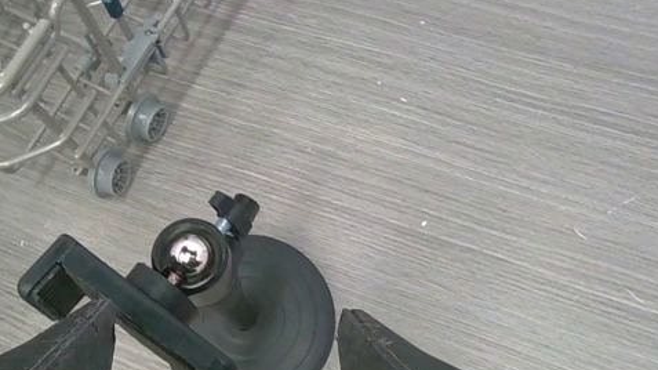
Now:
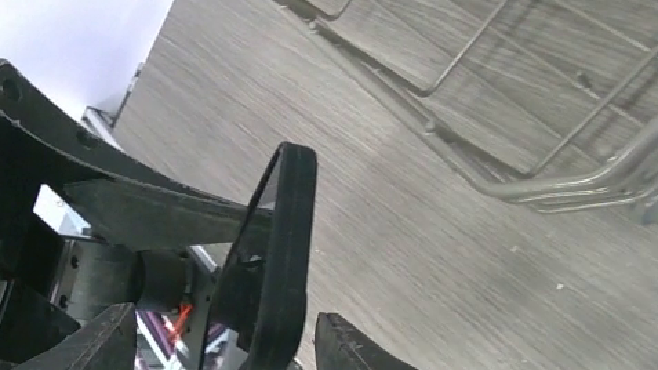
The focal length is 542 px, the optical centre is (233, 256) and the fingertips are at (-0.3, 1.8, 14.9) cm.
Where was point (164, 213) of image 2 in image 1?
out of view
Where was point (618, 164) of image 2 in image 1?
[6, 80]
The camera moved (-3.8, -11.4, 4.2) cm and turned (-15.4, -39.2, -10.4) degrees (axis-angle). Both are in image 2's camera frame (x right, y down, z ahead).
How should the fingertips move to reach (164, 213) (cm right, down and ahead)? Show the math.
Same point in image 1: out of view, so can't triangulate
Estimated depth ≈ 22.3 cm
Right of the camera = (x - centre x) * depth / focal length = (164 - 233) * 22.3 / 542 = -2.8 cm
Down from the camera = (y - centre y) * depth / focal length = (213 - 256) * 22.3 / 542 = -1.8 cm
Offset = (right, down, depth) - fingertips = (-2.8, -1.8, 22.3) - (-0.3, 1.8, 14.9) = (-2.5, -3.6, 7.4) cm
Is that point where the fingertips would close? no
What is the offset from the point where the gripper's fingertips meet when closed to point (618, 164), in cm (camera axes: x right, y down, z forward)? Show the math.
Same point in image 1: (6, 80)
Lens distortion: small
With the camera's turn undone = (6, 80) rotated by (15.4, 39.2, 10.4) degrees = (445, -107)
Parallax in y = -107 - 164 = -271 px
Pixels from centre = -107 - 256 = -363 px
Depth = (focal length * move down - pixels from centre * move ahead) / parallax = (542 * (-11.4) - (-363) * 4.2) / (-271) = (-6178.8 - (-1524.6)) / (-271) = -4654.2 / (-271) = 17.2 cm
Right of the camera ≈ 12.4 cm
Down from the camera ≈ -2.9 cm
Offset = (right, down, depth) - fingertips = (12.4, -2.9, 17.2) - (-0.3, 1.8, 14.9) = (12.7, -4.7, 2.3) cm
Is that point where the fingertips would close? no
